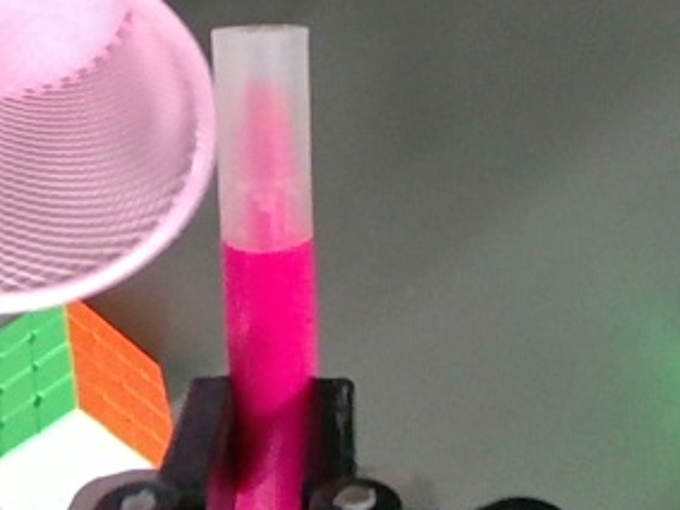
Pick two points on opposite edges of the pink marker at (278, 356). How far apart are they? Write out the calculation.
Real span ≈ 1.4 cm
Endpoints: (228, 358), (316, 355)
Apparent span = √((316 − 228)² + (358 − 355)²) = 88 px
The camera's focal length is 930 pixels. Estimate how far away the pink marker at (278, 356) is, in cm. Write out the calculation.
Depth = focal length × real span ÷ apparent span = 930 × 1.4 ÷ 88 = 14.8 cm
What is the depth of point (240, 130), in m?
0.142
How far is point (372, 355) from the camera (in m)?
0.399
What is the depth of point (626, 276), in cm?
42.3
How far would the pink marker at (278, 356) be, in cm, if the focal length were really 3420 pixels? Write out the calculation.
Depth = focal length × real span ÷ apparent span = 3420 × 1.4 ÷ 88 = 54.4 cm
